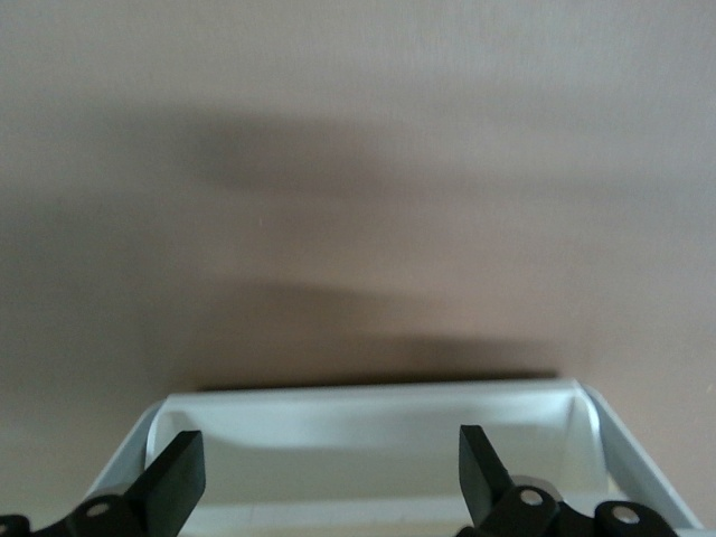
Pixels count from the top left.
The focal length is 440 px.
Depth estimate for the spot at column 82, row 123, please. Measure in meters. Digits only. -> 0.21
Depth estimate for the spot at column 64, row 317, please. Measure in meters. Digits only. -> 0.26
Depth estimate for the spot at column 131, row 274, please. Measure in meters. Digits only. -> 0.24
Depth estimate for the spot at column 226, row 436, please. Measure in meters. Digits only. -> 0.27
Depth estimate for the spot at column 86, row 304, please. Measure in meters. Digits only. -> 0.25
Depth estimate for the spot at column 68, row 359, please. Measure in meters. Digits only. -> 0.27
